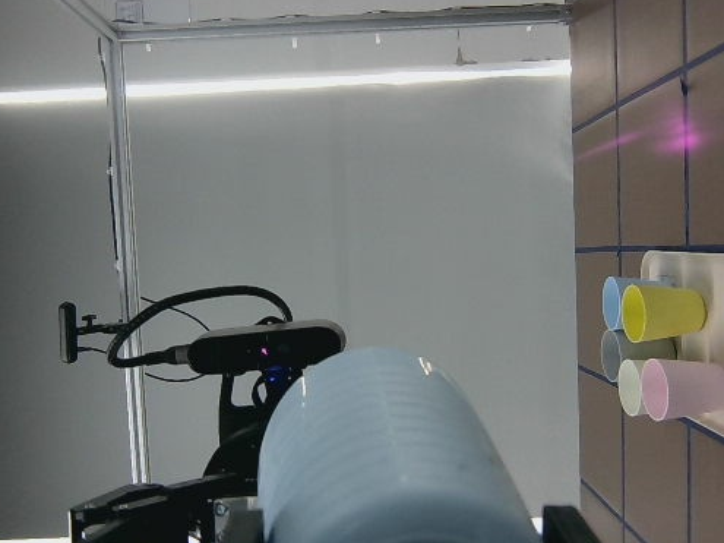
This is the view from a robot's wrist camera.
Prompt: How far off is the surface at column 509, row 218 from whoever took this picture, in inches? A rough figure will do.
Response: I'd estimate 99 in.

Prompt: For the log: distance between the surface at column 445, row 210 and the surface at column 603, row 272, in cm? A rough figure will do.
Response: It's about 129 cm.

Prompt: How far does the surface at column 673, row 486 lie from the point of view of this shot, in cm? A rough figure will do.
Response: Maybe 98 cm.

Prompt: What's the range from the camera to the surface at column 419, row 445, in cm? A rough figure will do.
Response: 14 cm from the camera.

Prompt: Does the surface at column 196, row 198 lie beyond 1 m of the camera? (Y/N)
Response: Y.

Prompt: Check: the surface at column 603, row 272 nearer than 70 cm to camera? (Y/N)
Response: N.

